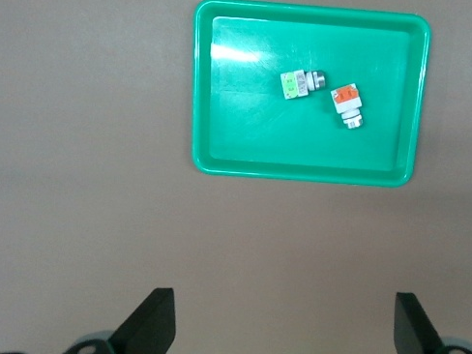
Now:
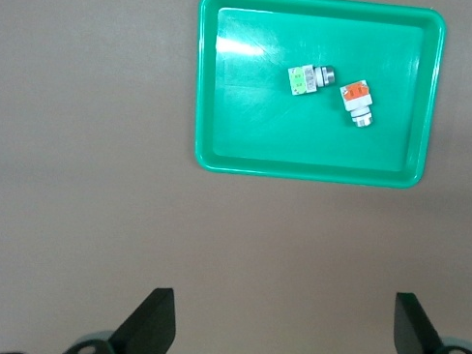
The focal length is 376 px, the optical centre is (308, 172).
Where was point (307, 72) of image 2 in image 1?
[298, 76]
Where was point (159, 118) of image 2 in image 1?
[157, 123]
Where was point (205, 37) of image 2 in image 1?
[200, 45]
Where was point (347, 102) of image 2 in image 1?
[338, 104]
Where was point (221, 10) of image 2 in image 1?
[215, 19]
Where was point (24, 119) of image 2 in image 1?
[27, 127]
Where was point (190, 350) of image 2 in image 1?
[190, 350]
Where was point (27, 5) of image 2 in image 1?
[30, 17]
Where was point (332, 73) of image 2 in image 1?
[322, 78]
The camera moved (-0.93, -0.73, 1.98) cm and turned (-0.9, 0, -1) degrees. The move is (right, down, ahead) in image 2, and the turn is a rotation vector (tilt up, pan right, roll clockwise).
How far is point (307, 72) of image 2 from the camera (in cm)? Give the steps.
In image 1: (298, 76)
Lens distortion: small
Corrected for the turn = (298, 76) rotated by (0.9, 0, 1) degrees = (300, 70)
Shift in x = 300 − 307 = -7 px, too small to triangulate
Depth by eye ≈ 51.7 cm
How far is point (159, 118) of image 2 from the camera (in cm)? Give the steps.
In image 1: (157, 123)
Lens distortion: small
Corrected for the turn = (157, 123) rotated by (0.9, 0, 1) degrees = (158, 114)
Shift in y = 114 − 118 = -4 px, too small to triangulate
Depth by eye ≈ 55.4 cm
